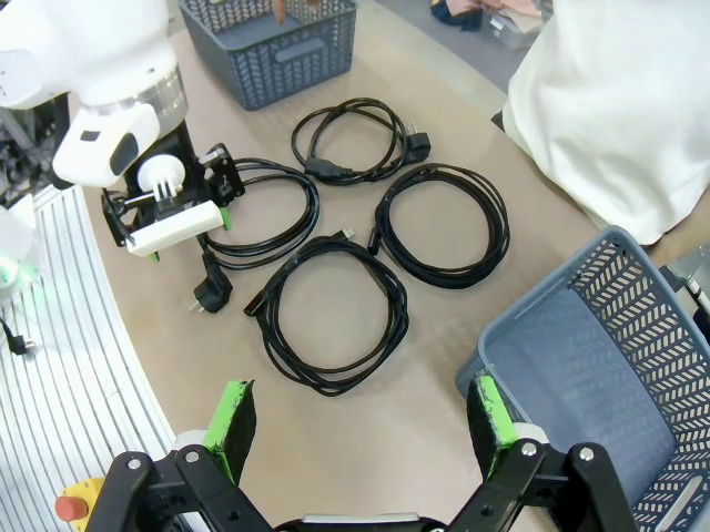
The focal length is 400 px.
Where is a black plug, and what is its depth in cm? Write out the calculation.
Location: (213, 293)
Edges: (208, 311), (219, 264)
Size in pixels = sqrt((219 - 208)^2 + (311 - 264)^2) = 48 px
True size ≈ 5.4 cm
Depth = focal length * true size / size in pixels = 400 * 5.4 / 48 = 45.0 cm
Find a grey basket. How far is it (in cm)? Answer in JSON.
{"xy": [264, 61], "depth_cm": 50.8}
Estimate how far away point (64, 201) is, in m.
0.69
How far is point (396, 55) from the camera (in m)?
0.65
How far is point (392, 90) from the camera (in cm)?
60.7
